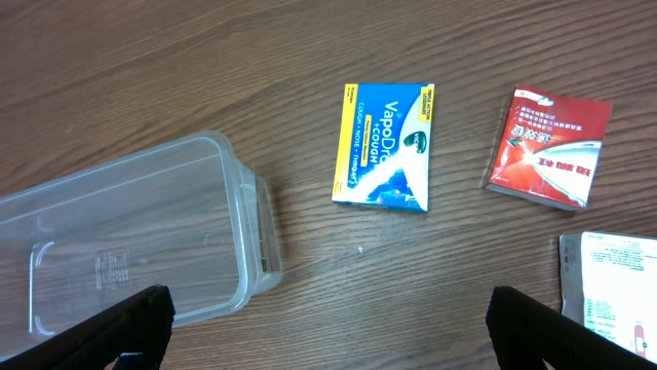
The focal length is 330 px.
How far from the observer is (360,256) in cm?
30.1

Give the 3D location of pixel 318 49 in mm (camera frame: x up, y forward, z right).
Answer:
(144, 359, -7)

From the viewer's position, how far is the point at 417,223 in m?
0.296

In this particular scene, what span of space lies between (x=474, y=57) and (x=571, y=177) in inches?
5.56

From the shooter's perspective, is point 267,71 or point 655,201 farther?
point 267,71

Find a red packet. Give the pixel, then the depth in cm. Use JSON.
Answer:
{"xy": [547, 147], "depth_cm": 25.9}

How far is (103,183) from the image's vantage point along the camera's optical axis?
300 mm

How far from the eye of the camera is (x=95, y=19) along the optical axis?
45.0cm

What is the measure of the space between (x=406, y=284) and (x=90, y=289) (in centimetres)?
33.2

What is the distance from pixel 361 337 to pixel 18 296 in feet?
1.280

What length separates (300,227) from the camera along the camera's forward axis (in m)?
0.320

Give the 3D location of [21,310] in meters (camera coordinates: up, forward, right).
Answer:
(-0.142, 0.370, -0.341)

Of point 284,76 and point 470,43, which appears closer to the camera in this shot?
point 470,43

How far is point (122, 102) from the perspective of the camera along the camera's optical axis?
40.5cm

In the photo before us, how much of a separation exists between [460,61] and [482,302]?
8.70 inches

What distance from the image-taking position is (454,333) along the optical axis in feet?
0.886

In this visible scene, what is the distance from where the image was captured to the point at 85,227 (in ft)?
1.234

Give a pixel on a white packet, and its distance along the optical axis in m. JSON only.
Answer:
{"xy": [611, 288], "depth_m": 0.222}
